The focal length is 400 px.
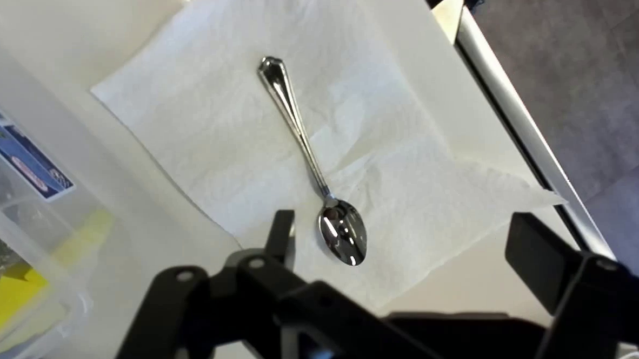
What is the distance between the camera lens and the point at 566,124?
4.006 ft

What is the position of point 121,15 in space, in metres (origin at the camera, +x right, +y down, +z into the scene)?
(-0.129, -0.107, 0.263)

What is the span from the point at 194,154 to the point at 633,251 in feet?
5.39

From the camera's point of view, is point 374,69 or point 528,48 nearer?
point 374,69

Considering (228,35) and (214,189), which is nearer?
(228,35)

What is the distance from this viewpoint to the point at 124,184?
0.30 meters

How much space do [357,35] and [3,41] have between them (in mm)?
232

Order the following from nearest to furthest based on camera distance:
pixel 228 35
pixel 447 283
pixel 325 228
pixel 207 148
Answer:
1. pixel 228 35
2. pixel 207 148
3. pixel 325 228
4. pixel 447 283

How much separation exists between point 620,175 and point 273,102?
1.43 meters

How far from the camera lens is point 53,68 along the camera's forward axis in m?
0.27

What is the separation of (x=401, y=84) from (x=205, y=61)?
0.14 m

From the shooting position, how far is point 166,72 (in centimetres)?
27.4

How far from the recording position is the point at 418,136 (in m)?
0.30

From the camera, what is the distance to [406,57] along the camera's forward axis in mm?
284

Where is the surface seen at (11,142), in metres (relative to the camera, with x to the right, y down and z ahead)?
(-0.193, -0.023, 0.252)

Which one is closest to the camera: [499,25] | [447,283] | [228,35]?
[228,35]

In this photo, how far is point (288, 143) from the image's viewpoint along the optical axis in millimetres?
294

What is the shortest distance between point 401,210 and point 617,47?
123.5 centimetres

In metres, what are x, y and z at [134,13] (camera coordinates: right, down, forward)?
(-0.121, -0.109, 0.263)

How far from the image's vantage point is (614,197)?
4.301 feet

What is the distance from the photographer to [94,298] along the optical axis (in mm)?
325

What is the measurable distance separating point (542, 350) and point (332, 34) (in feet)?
0.79

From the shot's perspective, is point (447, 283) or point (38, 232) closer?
point (38, 232)
